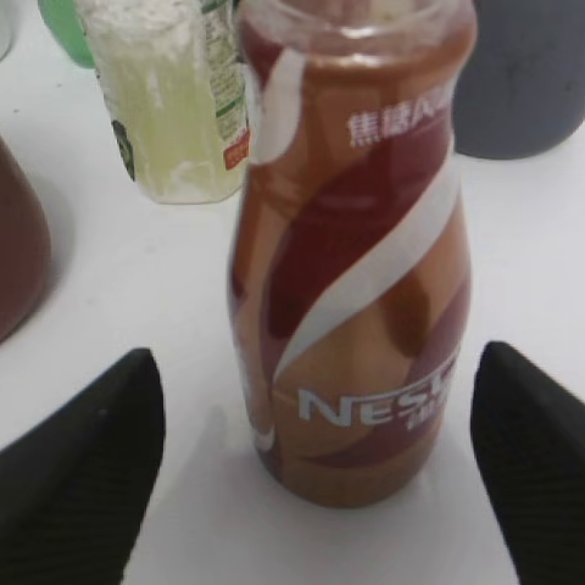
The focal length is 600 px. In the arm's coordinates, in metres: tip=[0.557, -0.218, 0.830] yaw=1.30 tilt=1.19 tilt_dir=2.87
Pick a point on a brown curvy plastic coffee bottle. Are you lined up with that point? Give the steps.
Brown curvy plastic coffee bottle: pixel (350, 255)
Spot straight below the gripper: (322, 395)
Error right in the picture ≈ 0.004 m
Error up in the picture ≈ 0.007 m
Picture right, in the arm's axes = (cos(yaw), sin(yaw)) = (cos(1.30), sin(1.30)) = (0.267, 0.964)
Picture up, in the arm's axes = (-sin(yaw), cos(yaw)) = (-0.964, 0.267)
Move = error right × picture right + error up × picture up = 0.004 × (0.267, 0.964) + 0.007 × (-0.964, 0.267) = (-0.006, 0.006) m
New position = tip + move = (0.557, -0.218) + (-0.006, 0.006) = (0.551, -0.212) m
Distance to move = √((-0.006)² + 0.006²) = 0.008 m
Lined up (within 0.02 m)? 0.008 < 0.02, so yes
